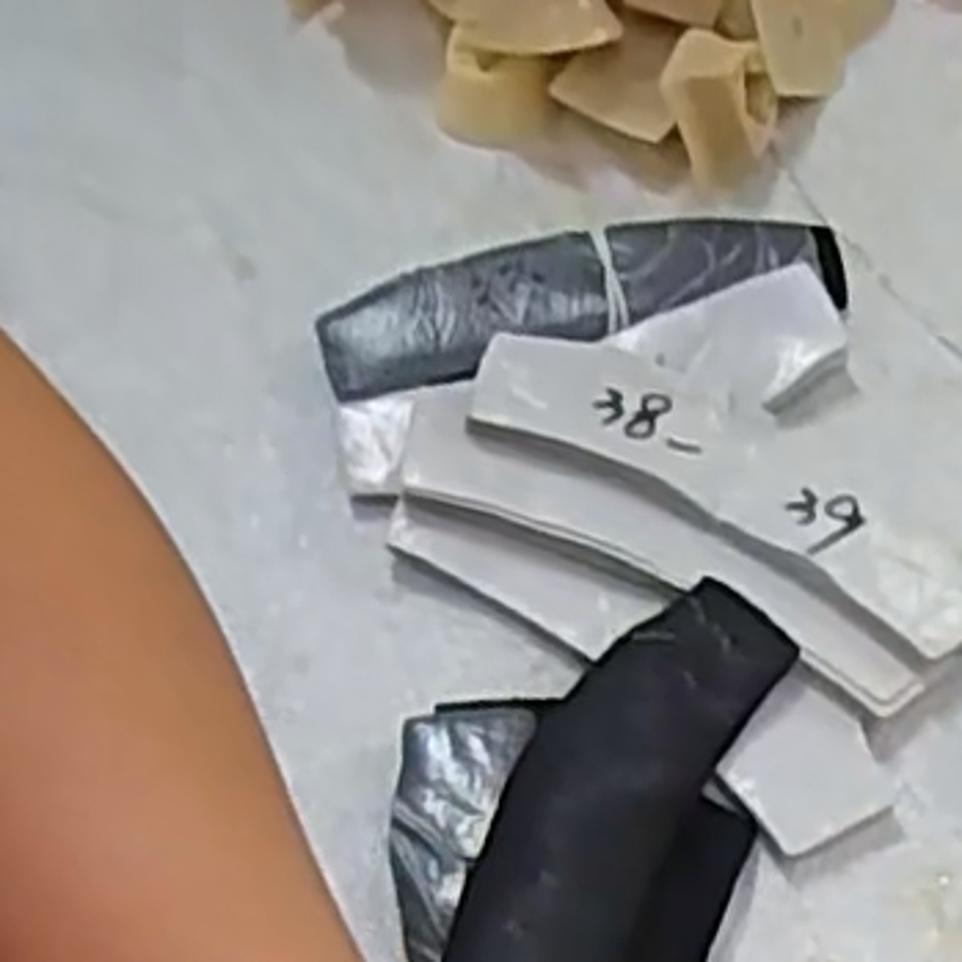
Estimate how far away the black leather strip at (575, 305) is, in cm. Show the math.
Endpoints: (318, 346), (839, 244)
Real span ≈ 16.1 cm
Span in pixels = √((839 - 318)² + (346 - 244)²) = 531 px
Focal length ≈ 1670 px
Depth = focal length × real span / span in pixels = 1670 × 16.1 / 531 = 50.6 cm
